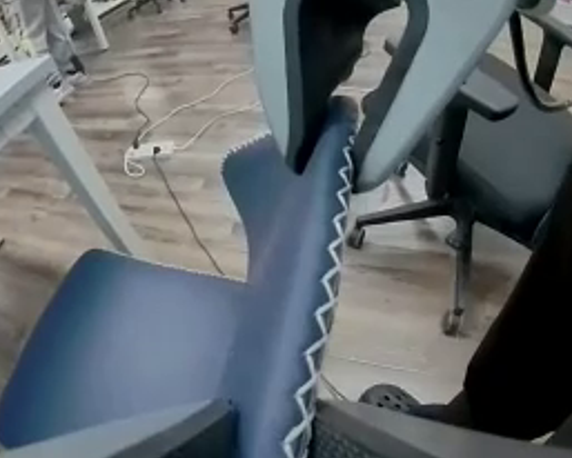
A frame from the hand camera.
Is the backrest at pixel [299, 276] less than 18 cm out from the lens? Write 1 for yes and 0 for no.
1
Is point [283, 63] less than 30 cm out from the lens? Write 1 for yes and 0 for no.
1
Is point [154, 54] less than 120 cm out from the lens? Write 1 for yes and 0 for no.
0
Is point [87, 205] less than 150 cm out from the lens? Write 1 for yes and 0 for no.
1
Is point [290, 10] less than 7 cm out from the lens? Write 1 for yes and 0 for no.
0
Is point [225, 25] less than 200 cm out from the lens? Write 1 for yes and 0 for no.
0
